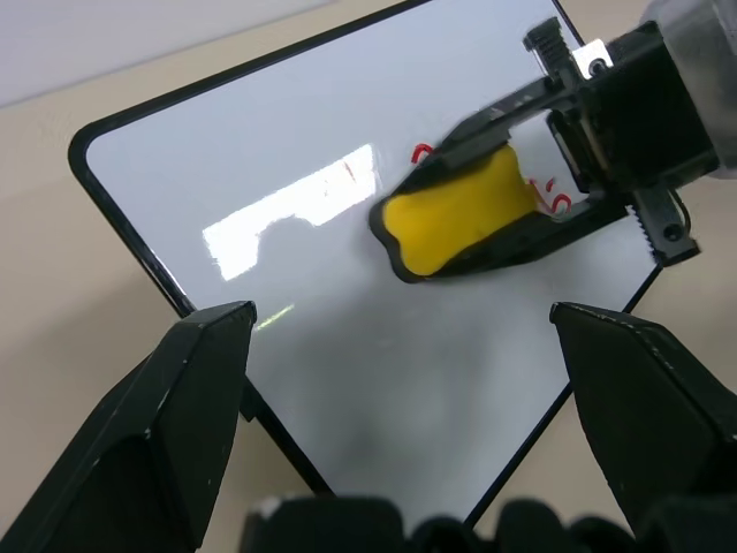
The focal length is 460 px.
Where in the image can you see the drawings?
(551, 195)

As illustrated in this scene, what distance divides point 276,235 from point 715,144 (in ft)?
0.429

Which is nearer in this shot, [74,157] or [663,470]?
[663,470]

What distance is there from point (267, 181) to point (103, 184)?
4.7 centimetres

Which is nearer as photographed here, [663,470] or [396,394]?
[663,470]

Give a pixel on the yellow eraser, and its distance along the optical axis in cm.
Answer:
[458, 211], 16.1 cm

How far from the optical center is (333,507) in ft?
0.179

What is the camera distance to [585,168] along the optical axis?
0.506ft

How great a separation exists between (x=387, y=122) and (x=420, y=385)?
0.101 metres

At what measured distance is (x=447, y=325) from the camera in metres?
0.171

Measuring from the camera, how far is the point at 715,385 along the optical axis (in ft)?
0.214

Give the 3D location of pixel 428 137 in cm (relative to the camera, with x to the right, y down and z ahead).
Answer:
(2.5, -5.7, 18.5)

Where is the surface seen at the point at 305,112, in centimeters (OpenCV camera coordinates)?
(-2.3, -6.0, 16.4)

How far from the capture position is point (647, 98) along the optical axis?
0.426 ft

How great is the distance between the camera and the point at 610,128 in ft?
0.450

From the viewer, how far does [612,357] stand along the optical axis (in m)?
0.082

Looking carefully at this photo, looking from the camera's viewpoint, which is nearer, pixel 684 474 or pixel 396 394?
pixel 684 474

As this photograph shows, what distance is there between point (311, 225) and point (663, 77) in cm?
11.3

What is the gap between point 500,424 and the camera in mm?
167
